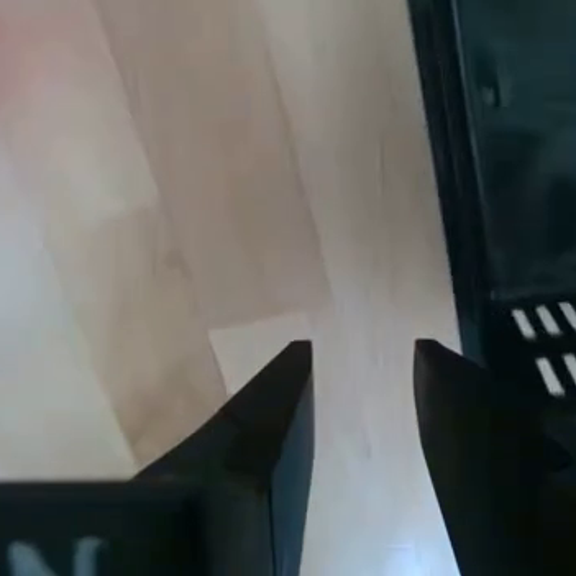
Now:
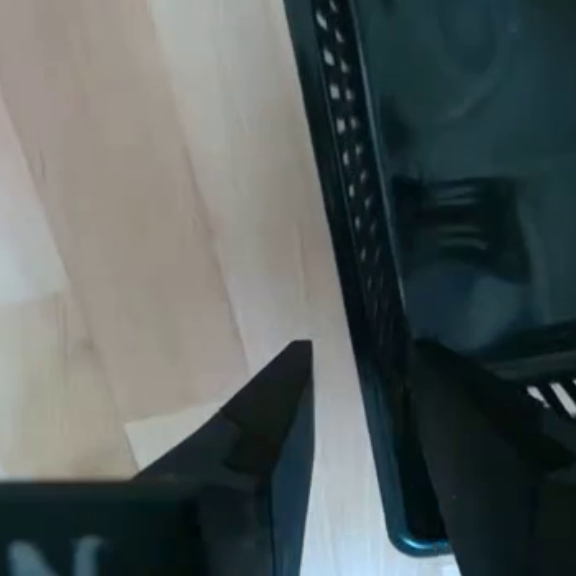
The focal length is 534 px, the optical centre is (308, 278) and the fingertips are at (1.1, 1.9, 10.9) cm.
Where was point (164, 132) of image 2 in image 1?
[249, 43]
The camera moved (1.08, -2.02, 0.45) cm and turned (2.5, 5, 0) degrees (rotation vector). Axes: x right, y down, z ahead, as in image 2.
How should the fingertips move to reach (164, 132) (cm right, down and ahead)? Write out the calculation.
Same point in image 1: (249, 43)
Lens distortion: small
With the camera's turn undone = (249, 43) rotated by (-2.5, -5, 0) degrees = (203, 67)
Disparity in y = 67 - 132 = -65 px
Pixels from centre = 67 - 278 = -211 px
Depth = (focal length * move down - pixels from centre * move ahead) / disparity = (534 * (-2.02) - (-211) * 0.45) / (-65) = (-1078.68 - (-94.95)) / (-65) = -983.73 / (-65) = 15.1 cm
Right of the camera = (x - centre x) * depth / focal length = (164 - 308) * 15.1 / 534 = -4.1 cm
Down from the camera = (y - centre y) * depth / focal length = (132 - 278) * 15.1 / 534 = -4.1 cm
Offset = (right, down, depth) - fingertips = (-4.1, -4.1, 15.1) - (1.1, 1.9, 10.9) = (-5.2, -6.0, 4.2) cm
Between the fingers? no
